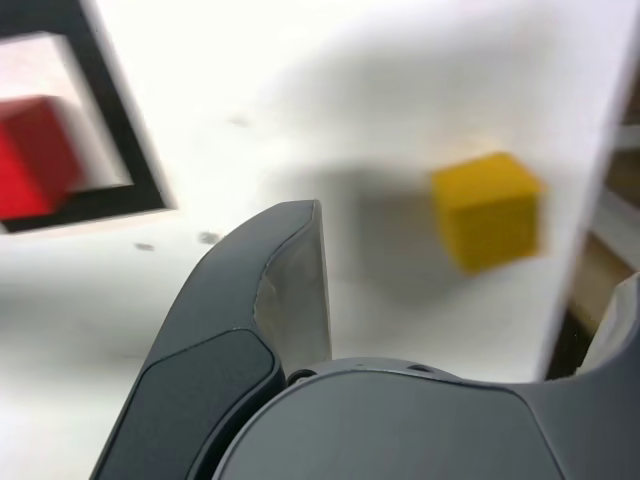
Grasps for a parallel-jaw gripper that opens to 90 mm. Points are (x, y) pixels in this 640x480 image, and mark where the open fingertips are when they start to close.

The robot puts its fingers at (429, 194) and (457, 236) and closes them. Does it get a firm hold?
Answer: No

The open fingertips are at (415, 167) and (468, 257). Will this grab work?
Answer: Yes

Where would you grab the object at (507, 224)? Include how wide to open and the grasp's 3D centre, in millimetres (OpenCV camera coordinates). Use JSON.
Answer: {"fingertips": [[396, 222], [559, 184]], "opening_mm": 86, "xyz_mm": [84, -19, 205]}

